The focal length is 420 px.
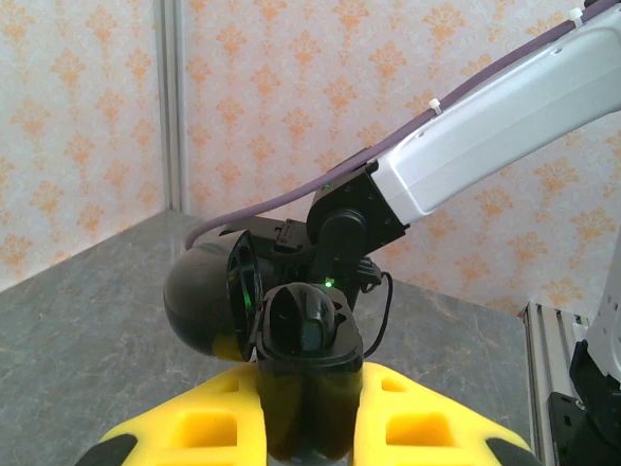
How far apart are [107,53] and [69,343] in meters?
0.464

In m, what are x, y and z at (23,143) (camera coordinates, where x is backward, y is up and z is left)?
(-0.585, 0.128, 0.410)

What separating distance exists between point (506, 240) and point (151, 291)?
56.7 centimetres

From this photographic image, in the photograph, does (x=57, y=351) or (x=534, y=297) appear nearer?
(x=57, y=351)

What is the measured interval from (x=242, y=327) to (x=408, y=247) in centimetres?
70.9

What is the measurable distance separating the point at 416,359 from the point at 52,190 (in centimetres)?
60.4

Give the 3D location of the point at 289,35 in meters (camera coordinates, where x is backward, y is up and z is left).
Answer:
(-0.693, 0.329, 0.035)

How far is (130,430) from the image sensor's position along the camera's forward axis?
6.3 centimetres

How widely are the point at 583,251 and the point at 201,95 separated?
0.715 metres

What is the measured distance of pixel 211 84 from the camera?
2.576 ft

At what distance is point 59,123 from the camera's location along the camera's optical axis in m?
0.629

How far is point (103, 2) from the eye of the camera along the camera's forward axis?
2.108 feet

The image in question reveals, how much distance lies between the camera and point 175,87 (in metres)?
0.794

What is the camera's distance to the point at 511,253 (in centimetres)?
68.8

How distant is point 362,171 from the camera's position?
29.2cm

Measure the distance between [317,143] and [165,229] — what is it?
33.3 cm

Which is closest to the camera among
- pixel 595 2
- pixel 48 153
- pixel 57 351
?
pixel 595 2

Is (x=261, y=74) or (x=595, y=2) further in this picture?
(x=261, y=74)

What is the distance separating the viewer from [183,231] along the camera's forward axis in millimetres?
794

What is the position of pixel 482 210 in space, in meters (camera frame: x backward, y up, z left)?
(-0.680, 0.037, -0.280)

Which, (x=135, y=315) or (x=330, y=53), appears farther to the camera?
(x=330, y=53)

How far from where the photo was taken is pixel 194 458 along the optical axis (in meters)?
0.057

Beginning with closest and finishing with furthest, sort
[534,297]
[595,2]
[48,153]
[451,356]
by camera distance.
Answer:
[595,2]
[451,356]
[48,153]
[534,297]
